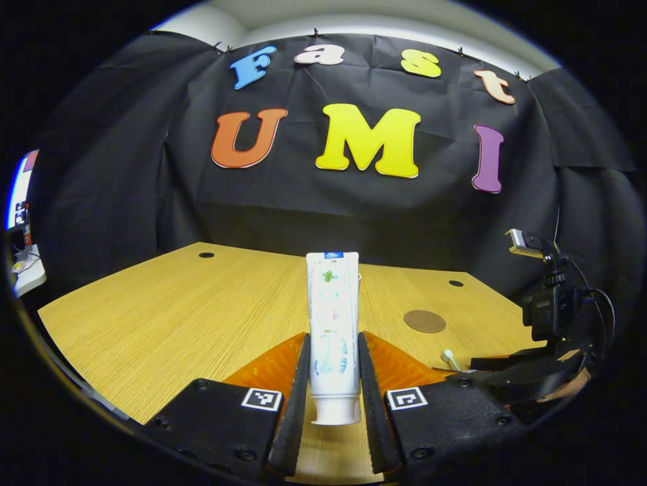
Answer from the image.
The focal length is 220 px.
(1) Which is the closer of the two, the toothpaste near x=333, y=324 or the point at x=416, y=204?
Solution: toothpaste near x=333, y=324
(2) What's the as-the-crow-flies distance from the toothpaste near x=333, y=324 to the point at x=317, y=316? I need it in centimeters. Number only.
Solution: 1.2
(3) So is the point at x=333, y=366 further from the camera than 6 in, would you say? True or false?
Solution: False.
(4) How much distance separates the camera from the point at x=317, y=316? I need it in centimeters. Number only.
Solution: 13.1
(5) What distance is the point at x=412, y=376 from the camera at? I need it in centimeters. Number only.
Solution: 8.1
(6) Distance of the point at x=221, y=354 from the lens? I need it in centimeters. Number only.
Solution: 22.2
